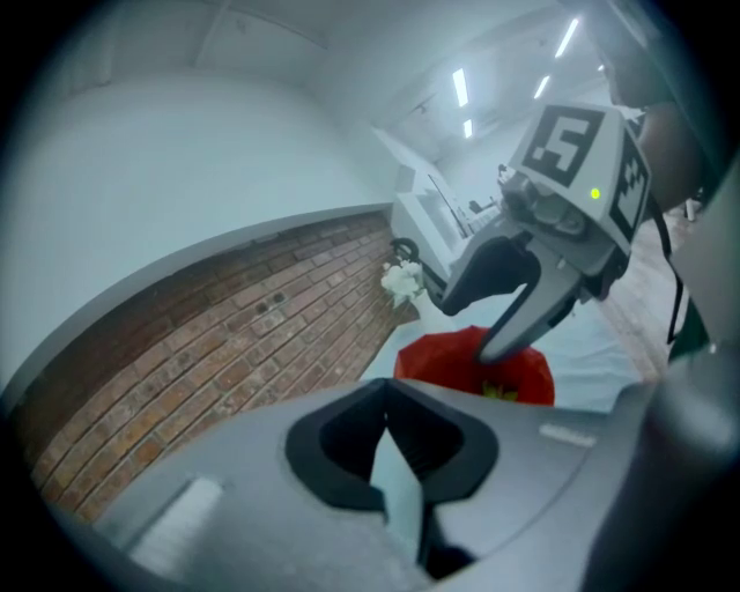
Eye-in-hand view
depth to the spot at pixel column 423, row 319 ... 52.5 centimeters
depth offset the spot at pixel column 434, row 180 relative to the spot at pixel column 300, row 156 ... 128.0 centimeters
the spot at pixel column 398, row 232/the spot at pixel column 401, row 333 closer to camera ... the spot at pixel column 401, row 333
the spot at pixel column 216, row 355 depth from viewpoint ... 38.8 centimeters
point-to-point distance the spot at pixel column 449, row 347–the spot at pixel column 423, row 319 ... 28.3 centimeters
the spot at pixel column 449, row 347 depth estimate ... 24.5 centimeters
